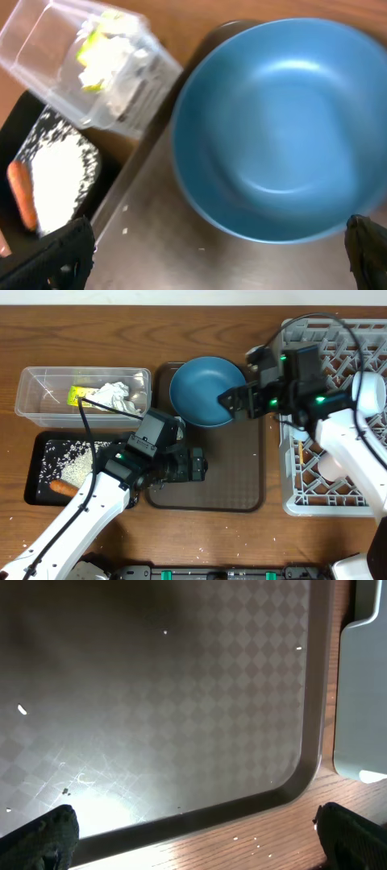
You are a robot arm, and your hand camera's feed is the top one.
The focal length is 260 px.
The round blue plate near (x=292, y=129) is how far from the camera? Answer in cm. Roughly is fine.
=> about 26 cm
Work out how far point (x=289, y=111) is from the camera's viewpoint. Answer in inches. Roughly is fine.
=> about 10 in
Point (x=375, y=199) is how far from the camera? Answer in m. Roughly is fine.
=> about 0.18 m
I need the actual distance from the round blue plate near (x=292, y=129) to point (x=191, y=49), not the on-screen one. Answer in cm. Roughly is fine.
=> about 19 cm
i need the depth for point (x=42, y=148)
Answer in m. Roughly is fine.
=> about 0.47 m
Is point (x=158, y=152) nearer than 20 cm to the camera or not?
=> no
